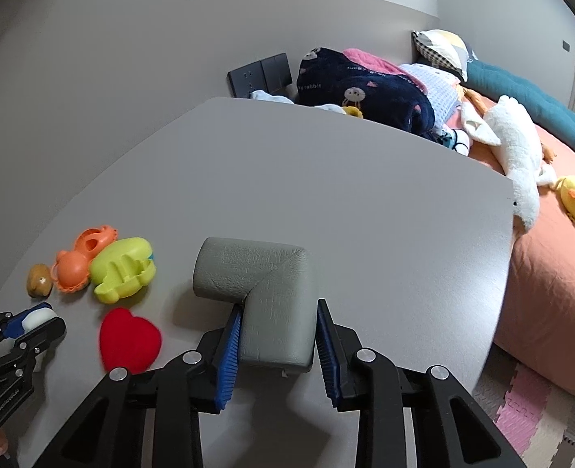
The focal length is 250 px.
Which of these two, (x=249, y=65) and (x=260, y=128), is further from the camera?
(x=249, y=65)

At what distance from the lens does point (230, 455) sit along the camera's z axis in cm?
8.8

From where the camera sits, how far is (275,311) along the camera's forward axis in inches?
3.83

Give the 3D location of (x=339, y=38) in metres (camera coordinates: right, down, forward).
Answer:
(0.165, -0.610, 0.592)

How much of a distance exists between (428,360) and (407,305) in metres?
0.036

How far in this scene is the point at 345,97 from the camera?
42.6 centimetres

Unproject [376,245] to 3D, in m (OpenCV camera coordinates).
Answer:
(0.059, 0.007, 0.161)

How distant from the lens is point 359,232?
169 millimetres

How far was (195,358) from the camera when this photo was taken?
7.1 cm

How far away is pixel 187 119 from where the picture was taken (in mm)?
367

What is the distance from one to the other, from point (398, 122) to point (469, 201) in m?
0.269

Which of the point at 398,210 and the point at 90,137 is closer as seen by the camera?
the point at 398,210

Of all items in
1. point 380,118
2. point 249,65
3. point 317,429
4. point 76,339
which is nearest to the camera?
point 317,429

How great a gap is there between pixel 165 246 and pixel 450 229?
223mm

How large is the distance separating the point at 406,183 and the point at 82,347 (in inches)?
11.90

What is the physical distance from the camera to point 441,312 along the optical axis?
0.123 metres

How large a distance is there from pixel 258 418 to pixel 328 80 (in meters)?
0.542

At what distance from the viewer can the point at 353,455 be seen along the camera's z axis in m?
0.083

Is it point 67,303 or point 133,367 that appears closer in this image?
point 133,367

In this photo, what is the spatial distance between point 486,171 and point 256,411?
28.9cm

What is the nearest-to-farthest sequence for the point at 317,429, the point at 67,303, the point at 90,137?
the point at 317,429
the point at 67,303
the point at 90,137

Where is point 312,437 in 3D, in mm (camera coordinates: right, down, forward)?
(14, 99, 93)

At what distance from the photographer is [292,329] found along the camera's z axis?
9.2cm
